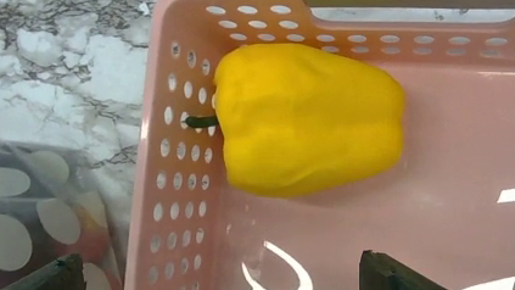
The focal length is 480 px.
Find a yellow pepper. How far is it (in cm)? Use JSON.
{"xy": [309, 117], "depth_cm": 20.4}
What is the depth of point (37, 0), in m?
0.32
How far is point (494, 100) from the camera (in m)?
0.24
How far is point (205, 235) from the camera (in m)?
0.27
